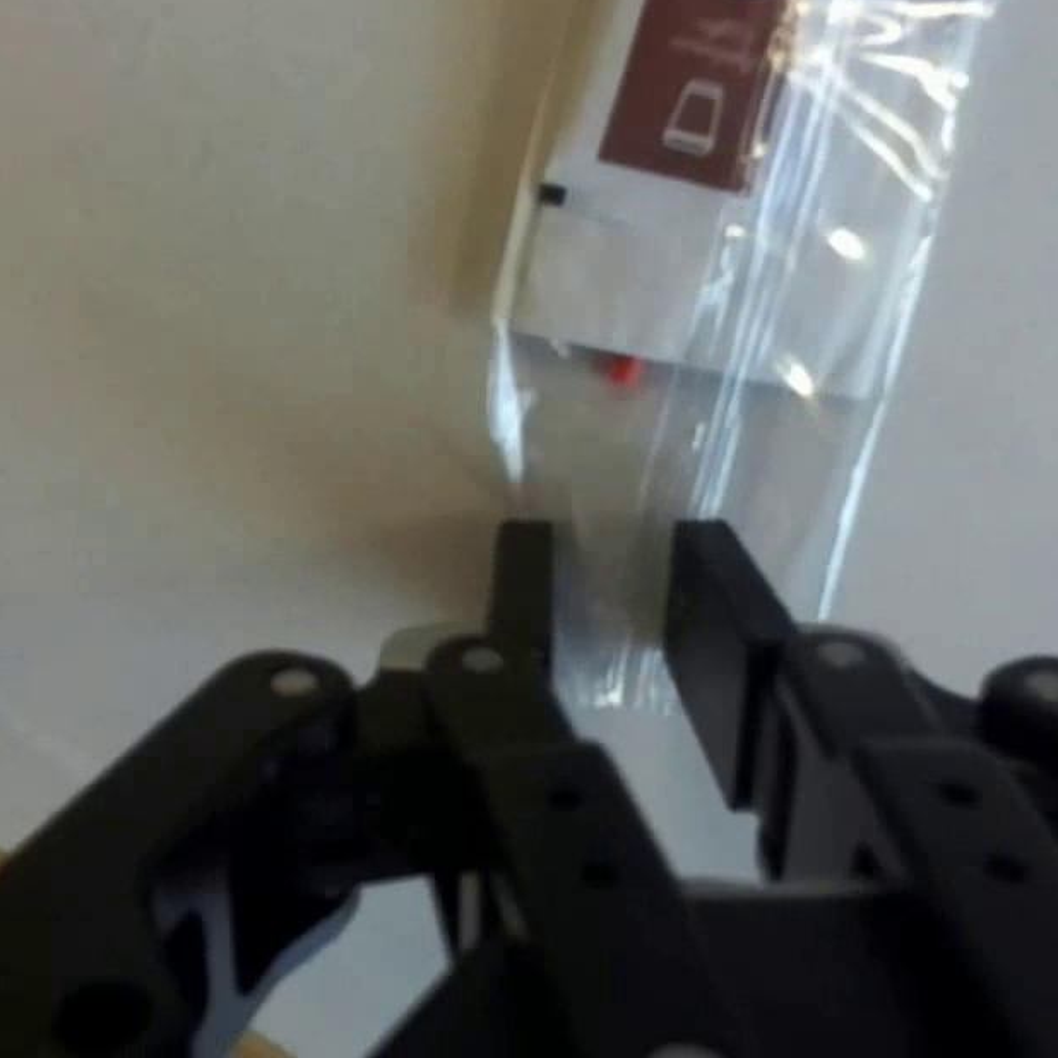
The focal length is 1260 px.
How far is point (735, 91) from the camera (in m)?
0.157
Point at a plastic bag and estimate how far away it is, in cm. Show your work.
Pixel: (742, 139)
Edge pixels: (522, 185), (916, 294)
Apparent size = √((916 - 522)² + (294 - 185)²) = 409 px
Physical size ≈ 5.5 cm
Distance from the camera = focal length · physical size / apparent size = 1260 · 5.5 / 409 = 16.9 cm
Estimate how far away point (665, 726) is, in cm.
17.9
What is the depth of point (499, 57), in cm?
16.0
